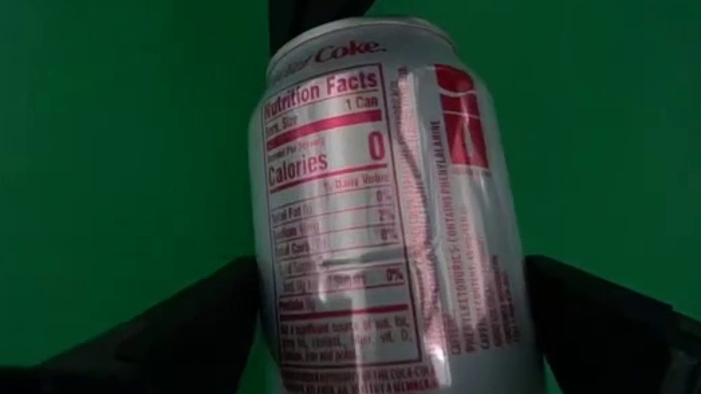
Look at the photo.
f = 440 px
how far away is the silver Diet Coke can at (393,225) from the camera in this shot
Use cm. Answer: about 8.3 centimeters
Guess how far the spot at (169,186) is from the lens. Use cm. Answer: about 12.2 centimeters
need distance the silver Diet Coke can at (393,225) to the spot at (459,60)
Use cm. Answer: about 4.1 centimeters
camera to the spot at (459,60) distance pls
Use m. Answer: about 0.096 meters
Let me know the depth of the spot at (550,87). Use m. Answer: about 0.150 meters
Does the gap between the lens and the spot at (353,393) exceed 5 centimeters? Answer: yes
